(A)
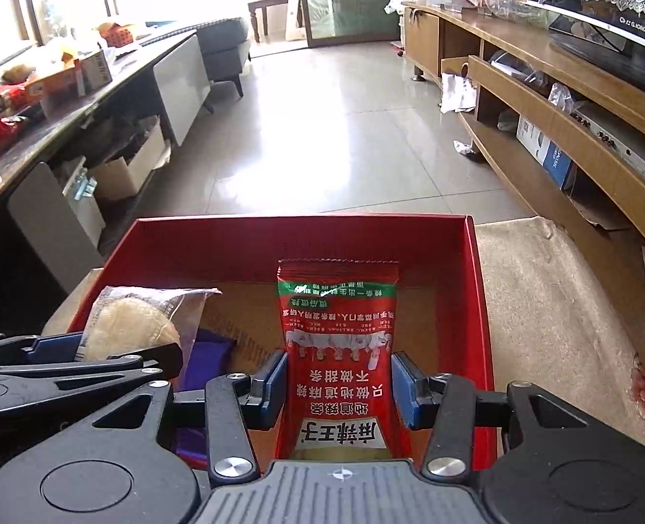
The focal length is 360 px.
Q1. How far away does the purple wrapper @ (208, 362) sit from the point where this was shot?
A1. Depth: 9.8 in.

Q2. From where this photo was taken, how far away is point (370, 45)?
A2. About 81.9 in.

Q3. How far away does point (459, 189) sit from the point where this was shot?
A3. Estimated at 32.4 in.

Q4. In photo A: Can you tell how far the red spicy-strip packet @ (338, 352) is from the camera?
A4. Approximately 5.1 in.

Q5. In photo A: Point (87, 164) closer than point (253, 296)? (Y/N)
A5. N.

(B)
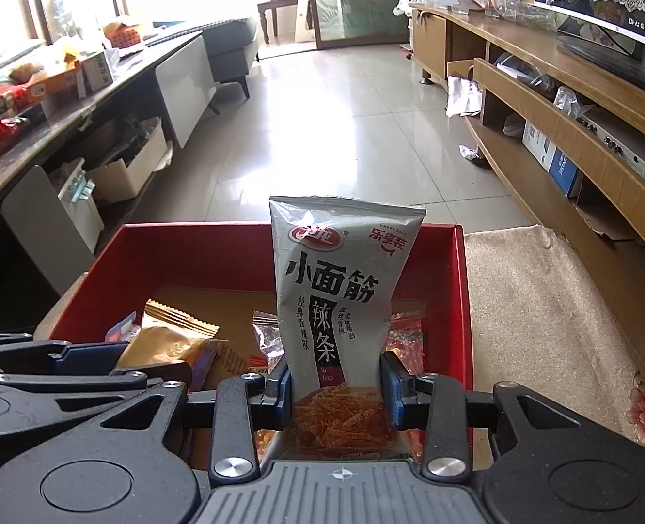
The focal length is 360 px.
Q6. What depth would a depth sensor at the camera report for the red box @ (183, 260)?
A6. Roughly 11.5 in.

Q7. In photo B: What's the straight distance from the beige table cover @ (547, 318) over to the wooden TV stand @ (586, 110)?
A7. That's roughly 15.7 in.

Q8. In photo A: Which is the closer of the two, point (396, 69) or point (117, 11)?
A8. Point (396, 69) sits closer.

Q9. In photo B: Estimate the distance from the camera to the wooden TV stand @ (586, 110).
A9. Its depth is about 15.9 in.

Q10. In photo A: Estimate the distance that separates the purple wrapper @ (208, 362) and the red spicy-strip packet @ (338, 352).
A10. Somewhere around 6.0 in.

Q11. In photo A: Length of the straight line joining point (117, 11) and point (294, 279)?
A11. About 152.1 in apart.

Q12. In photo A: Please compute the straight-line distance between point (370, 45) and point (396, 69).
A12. Straight line: 26.0 in.

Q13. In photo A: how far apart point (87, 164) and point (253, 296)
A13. It comes to 27.0 in.

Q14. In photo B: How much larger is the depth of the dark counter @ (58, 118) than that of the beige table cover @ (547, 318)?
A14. Roughly 11.7 in farther from the camera.

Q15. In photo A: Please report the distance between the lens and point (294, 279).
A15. It's 5.5 in away.

